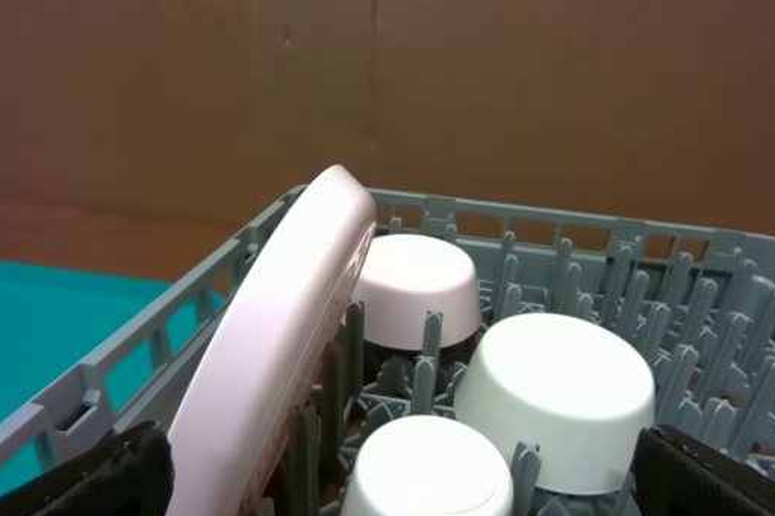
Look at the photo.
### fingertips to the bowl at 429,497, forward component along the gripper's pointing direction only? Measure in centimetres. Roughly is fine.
approximately 4 cm

